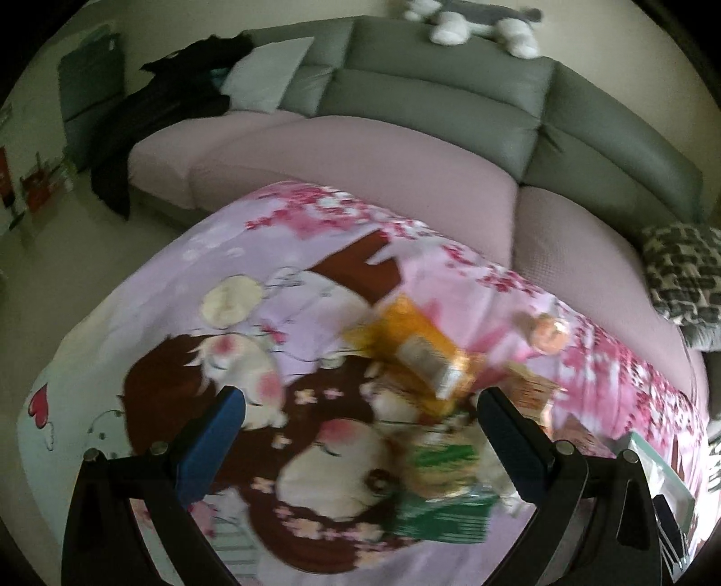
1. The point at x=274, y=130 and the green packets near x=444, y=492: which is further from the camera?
point at x=274, y=130
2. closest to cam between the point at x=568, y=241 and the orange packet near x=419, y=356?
orange packet near x=419, y=356
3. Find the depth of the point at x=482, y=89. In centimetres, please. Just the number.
62.4
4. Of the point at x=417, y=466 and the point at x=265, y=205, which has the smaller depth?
point at x=417, y=466
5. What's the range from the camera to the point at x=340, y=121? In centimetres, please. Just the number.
70.4
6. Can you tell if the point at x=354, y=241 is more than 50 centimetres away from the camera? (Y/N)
N.
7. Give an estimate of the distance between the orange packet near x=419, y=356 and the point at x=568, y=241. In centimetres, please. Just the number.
48.2
